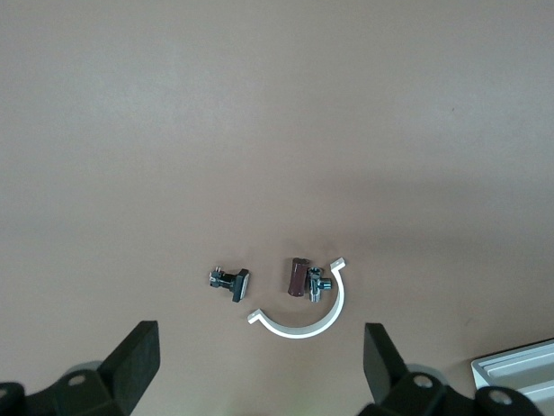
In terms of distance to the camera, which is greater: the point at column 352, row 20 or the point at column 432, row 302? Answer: the point at column 432, row 302
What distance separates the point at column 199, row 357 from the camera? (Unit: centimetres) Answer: 65.2 cm
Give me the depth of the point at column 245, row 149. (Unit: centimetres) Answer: 57.7 cm
